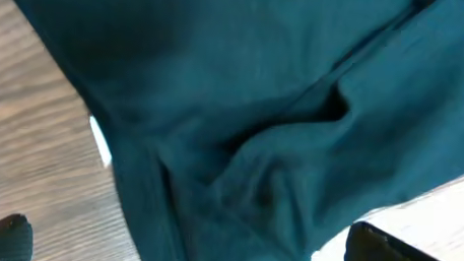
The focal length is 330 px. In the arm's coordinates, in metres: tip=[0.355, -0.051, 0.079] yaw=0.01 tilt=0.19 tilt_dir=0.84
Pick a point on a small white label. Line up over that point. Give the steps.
Small white label: pixel (101, 140)
Where the gripper would land: (171, 137)
Error right in the image ~ -0.036 m
Error up in the image ~ -0.007 m
Image right, in the arm's axes = (cos(yaw), sin(yaw)) = (cos(0.01), sin(0.01)) = (1.000, 0.010)
Image up, in the arm's axes = (-sin(yaw), cos(yaw)) = (-0.010, 1.000)
Move = error right * image right + error up * image up = -0.036 * (1.000, 0.010) + (-0.007) * (-0.010, 1.000) = (-0.036, -0.007) m
New position = tip + move = (0.355, -0.051) + (-0.036, -0.007) = (0.319, -0.058) m
Length of the move = sqrt((-0.036)**2 + (-0.007)**2) = 0.037 m
Lined up before moving (within 0.02 m)? 0.037 >= 0.02, so no
